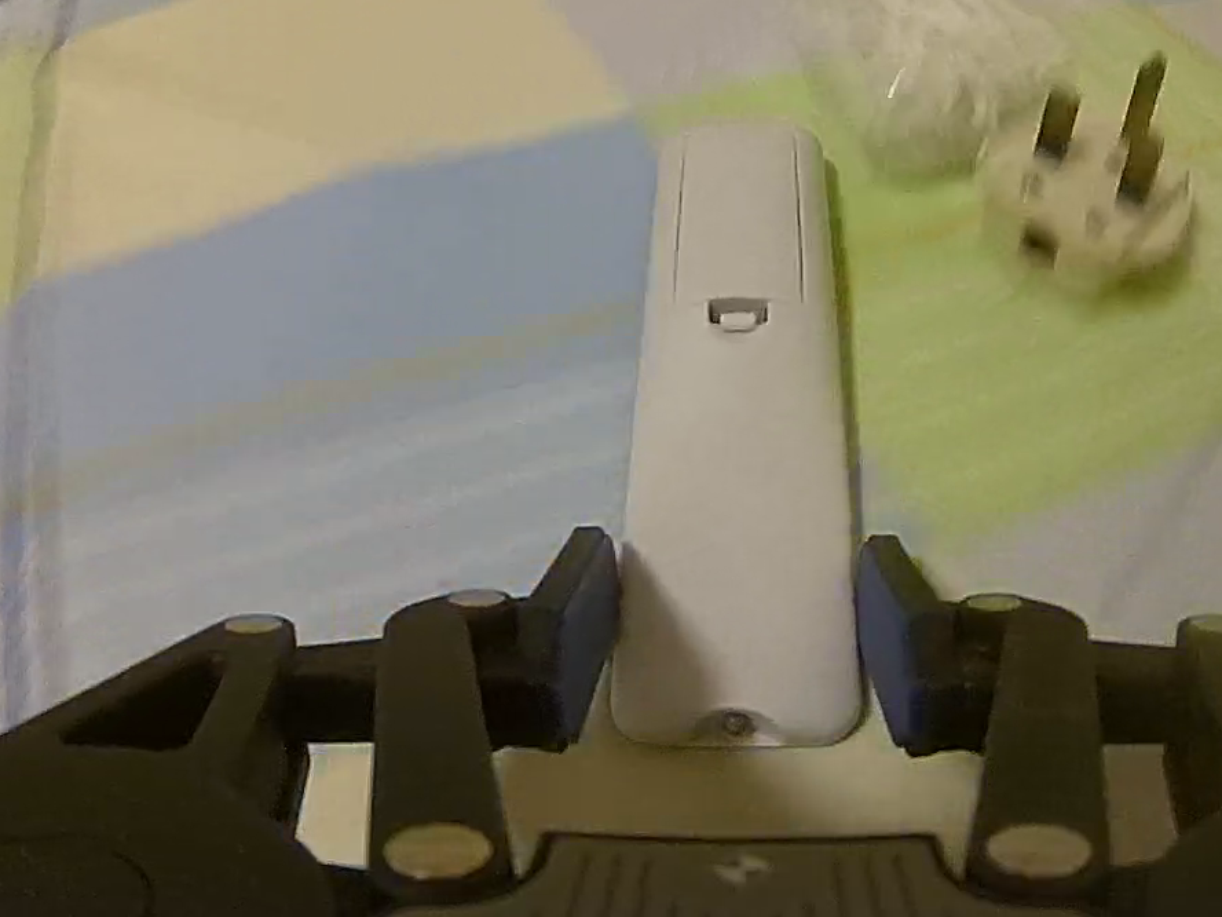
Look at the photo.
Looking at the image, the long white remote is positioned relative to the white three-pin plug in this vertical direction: down.
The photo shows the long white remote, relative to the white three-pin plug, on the left.
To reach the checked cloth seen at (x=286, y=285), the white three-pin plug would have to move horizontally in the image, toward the left.
